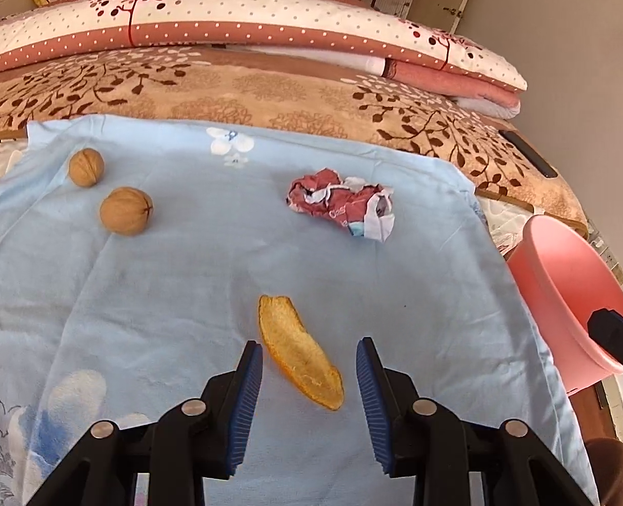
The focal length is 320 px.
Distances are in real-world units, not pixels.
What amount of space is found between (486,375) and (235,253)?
19.9cm

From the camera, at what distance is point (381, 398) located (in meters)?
0.083

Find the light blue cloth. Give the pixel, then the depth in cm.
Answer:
(154, 314), 16.5 cm

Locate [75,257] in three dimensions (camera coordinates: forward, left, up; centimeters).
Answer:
(17.3, 16.1, -0.1)

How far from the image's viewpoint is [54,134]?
8.87 inches

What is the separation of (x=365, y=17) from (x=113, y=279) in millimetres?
580

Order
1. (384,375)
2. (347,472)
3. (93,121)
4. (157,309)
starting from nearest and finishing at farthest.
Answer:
(384,375) < (347,472) < (157,309) < (93,121)

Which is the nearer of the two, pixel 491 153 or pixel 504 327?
pixel 504 327

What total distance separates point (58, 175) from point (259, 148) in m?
0.197

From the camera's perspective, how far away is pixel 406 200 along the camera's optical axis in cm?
30.7

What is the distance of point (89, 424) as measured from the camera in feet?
0.366

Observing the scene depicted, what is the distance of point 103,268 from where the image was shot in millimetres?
174

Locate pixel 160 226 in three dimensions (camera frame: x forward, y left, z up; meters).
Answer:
(0.209, 0.109, 0.020)

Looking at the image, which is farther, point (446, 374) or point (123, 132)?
point (123, 132)

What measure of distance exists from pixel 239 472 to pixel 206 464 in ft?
0.265

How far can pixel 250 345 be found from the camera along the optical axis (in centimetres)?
11.2

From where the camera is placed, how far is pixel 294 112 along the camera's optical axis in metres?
0.376

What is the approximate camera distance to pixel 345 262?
0.758 ft
